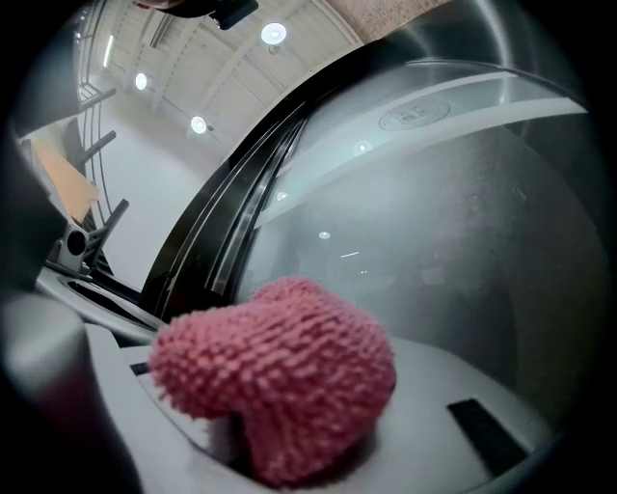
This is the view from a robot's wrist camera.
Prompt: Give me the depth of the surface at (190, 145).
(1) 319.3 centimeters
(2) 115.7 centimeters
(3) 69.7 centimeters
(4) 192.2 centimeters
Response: 1

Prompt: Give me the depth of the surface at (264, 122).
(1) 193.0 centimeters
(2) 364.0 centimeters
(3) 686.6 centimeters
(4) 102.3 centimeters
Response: 4

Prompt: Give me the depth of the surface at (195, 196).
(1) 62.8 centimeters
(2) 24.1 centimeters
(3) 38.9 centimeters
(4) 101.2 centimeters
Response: 4

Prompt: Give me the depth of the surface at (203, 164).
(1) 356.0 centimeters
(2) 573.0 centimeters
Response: 1

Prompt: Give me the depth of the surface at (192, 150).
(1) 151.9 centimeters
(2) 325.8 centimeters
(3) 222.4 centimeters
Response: 2

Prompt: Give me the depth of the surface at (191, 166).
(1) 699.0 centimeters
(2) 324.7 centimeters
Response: 2

